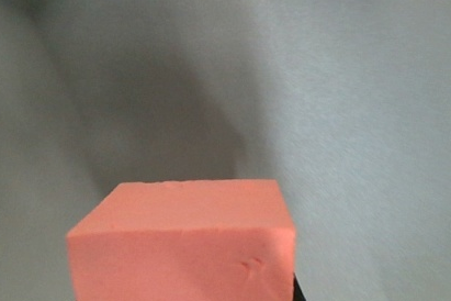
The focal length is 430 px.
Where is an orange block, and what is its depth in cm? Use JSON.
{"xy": [182, 265], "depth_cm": 11.0}
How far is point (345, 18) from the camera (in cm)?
21.7
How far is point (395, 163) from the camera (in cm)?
22.4
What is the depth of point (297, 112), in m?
0.222
